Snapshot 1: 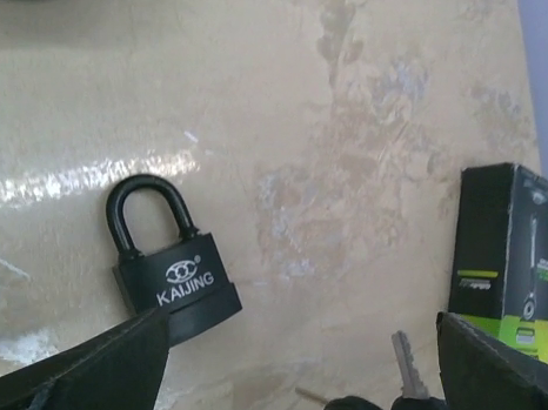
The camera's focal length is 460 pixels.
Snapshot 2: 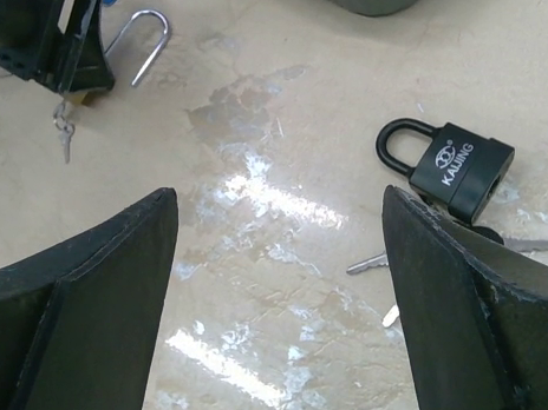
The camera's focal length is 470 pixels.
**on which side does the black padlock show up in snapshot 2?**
right

